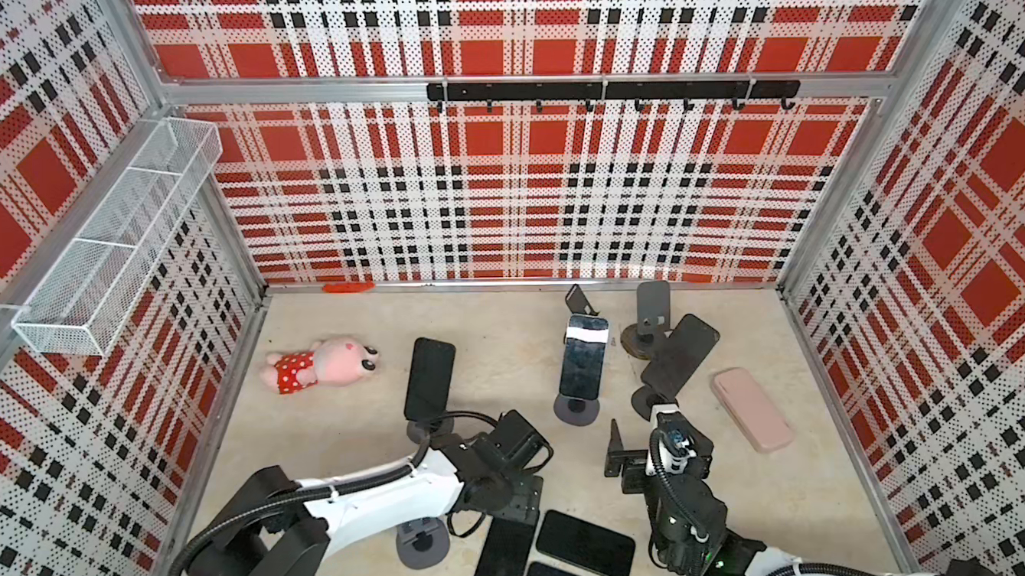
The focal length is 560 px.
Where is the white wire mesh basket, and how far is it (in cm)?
(80, 305), 69.3 cm
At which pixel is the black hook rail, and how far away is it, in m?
(637, 91), 0.895 m
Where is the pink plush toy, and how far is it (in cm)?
(334, 360), 100.1 cm
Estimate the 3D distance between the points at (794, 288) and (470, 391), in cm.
75.6
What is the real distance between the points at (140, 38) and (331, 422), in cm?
66.9
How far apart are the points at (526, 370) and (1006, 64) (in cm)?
82.8
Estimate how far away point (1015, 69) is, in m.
0.723
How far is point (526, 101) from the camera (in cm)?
96.0
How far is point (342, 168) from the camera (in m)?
1.050
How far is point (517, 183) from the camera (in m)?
1.092
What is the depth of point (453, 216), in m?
1.154
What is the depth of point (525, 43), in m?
0.874
